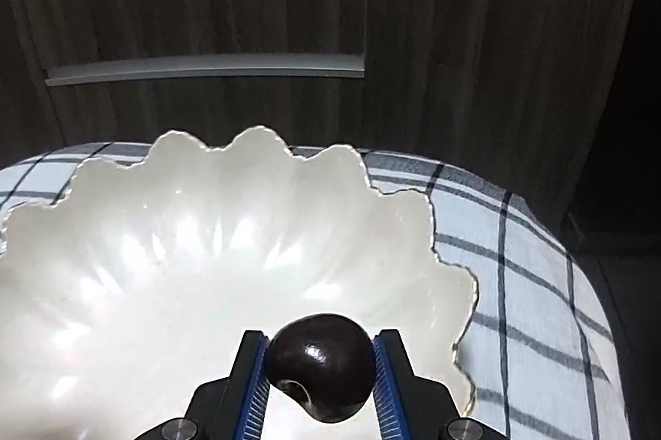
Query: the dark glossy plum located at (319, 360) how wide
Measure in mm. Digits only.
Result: 27
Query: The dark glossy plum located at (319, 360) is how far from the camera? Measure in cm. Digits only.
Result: 10.4
